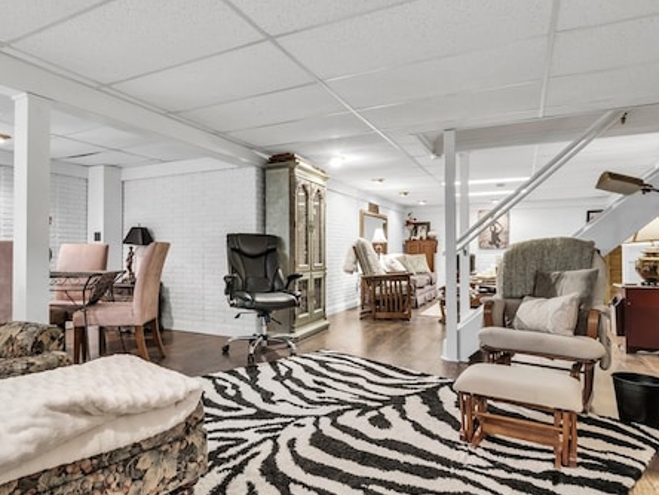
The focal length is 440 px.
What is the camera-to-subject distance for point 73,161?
552 centimetres

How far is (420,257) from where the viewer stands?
30.7 feet

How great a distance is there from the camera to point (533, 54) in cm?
281

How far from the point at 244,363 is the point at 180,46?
2.65m

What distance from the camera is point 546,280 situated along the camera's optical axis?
11.6 feet

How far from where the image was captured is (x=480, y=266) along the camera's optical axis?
36.5ft

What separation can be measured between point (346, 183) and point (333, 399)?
5.15 meters

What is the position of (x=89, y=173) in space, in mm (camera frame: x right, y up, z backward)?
(-3402, 1050, -5863)

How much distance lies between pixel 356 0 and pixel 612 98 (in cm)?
260

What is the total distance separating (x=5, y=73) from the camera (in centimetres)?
244

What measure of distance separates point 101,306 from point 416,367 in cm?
286

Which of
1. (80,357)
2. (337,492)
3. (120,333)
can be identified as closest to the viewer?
(337,492)

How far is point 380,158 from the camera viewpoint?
5.72 metres

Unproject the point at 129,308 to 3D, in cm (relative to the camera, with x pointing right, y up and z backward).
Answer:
(-185, -56, -386)

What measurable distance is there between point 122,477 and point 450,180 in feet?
12.5

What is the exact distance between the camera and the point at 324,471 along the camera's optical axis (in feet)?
6.57

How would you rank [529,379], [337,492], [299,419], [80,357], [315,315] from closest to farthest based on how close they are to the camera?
[337,492]
[529,379]
[299,419]
[80,357]
[315,315]

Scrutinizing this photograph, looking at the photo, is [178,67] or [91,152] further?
[91,152]

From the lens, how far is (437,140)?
5.14 m

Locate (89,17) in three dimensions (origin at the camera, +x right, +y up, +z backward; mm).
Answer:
(-1229, 1177, -2113)

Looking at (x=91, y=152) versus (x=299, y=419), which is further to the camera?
(x=91, y=152)

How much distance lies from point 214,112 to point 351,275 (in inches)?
203

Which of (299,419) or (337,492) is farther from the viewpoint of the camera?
(299,419)
